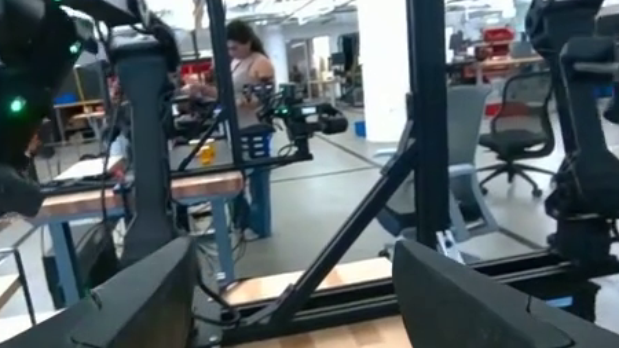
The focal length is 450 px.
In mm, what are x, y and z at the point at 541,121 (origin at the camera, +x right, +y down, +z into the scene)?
(1897, -429, 3885)

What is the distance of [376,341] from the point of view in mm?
563

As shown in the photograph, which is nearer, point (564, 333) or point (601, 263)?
point (564, 333)

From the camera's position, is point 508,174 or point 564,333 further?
point 508,174

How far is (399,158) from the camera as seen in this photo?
578mm

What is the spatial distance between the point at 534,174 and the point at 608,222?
3578 mm

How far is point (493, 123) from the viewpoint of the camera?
3886 millimetres

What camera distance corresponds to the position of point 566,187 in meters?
0.675

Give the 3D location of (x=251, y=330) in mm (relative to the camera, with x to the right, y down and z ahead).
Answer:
(-78, 207, 577)

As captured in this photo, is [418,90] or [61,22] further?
[418,90]

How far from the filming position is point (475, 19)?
16.170 feet

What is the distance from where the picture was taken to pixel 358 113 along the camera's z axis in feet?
17.259

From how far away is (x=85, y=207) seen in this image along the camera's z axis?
4.784 feet

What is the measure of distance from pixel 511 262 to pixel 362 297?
0.775ft

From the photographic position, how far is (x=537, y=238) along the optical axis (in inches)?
112.20

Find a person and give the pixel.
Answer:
(242, 63)

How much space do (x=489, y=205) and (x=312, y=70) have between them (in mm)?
2462

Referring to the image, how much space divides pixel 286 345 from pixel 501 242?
2.550m
